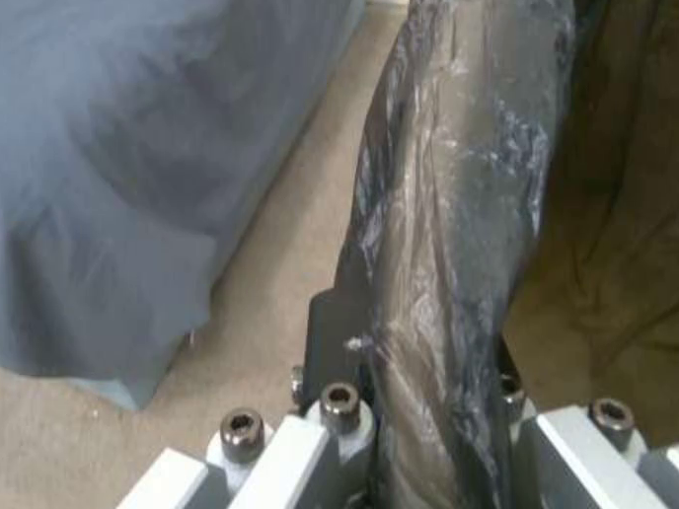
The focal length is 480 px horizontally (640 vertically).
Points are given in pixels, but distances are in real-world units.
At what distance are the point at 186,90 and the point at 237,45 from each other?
0.287 feet

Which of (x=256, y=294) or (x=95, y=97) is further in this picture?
(x=256, y=294)

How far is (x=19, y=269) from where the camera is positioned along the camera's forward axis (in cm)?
35.3

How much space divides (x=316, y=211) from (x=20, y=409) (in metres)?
0.421

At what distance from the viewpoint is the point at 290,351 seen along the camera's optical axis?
581 millimetres

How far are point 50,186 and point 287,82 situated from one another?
0.340 m

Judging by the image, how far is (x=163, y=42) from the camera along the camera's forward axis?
1.429 ft

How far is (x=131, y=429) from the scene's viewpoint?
1.782ft

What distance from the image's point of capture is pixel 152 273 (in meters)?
0.411

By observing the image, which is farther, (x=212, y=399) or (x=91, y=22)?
(x=212, y=399)

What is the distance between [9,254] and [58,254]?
0.103ft

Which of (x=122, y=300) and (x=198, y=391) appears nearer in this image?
(x=122, y=300)

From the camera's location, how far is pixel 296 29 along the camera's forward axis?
0.632 metres

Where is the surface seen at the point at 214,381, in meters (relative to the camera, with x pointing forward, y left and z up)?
(0.568, 0.146, -0.113)

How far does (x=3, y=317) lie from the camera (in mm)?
359

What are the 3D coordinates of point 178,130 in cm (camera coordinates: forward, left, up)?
(45.1, 14.8, 8.4)

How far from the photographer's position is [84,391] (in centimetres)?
57.9

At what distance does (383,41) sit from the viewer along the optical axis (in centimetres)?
94.1

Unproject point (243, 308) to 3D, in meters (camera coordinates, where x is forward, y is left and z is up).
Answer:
(0.624, 0.122, -0.053)

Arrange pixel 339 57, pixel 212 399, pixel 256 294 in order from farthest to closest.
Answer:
1. pixel 339 57
2. pixel 256 294
3. pixel 212 399

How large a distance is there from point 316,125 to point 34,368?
53.2 centimetres

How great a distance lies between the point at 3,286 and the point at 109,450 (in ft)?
0.761

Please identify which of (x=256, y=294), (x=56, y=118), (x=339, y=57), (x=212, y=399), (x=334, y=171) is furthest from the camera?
(x=339, y=57)
